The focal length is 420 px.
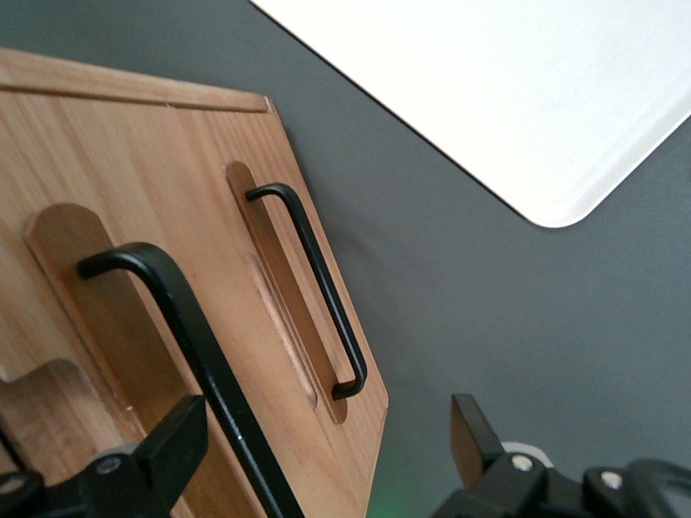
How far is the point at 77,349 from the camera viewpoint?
143 mm

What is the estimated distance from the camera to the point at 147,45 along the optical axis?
404 millimetres

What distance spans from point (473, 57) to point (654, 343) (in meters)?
0.309

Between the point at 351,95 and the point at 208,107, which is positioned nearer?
the point at 208,107

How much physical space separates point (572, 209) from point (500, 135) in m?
0.091

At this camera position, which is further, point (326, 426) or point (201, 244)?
point (326, 426)

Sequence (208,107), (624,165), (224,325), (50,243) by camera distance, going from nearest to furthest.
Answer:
1. (50,243)
2. (224,325)
3. (208,107)
4. (624,165)

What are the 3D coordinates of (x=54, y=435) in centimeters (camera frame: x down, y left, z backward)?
(5.6, 9.4, -13.0)

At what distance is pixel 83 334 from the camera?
0.481ft

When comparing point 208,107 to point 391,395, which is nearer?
point 208,107

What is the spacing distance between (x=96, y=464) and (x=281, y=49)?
0.370m

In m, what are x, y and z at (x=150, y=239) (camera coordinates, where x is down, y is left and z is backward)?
(-0.009, 0.092, -0.191)

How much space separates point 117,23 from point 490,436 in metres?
0.485

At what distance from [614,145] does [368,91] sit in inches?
8.32

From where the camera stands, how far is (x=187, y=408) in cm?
12.9

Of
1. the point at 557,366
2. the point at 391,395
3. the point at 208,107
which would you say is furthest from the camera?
the point at 391,395

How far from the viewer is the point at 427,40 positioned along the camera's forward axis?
34.6 centimetres

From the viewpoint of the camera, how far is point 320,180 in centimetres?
40.9

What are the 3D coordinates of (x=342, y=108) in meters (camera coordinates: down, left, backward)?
(-0.139, 0.007, -0.382)

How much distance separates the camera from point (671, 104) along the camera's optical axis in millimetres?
323

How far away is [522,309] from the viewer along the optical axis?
1.320 ft

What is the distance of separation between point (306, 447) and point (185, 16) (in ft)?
1.282

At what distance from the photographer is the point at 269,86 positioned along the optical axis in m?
0.391
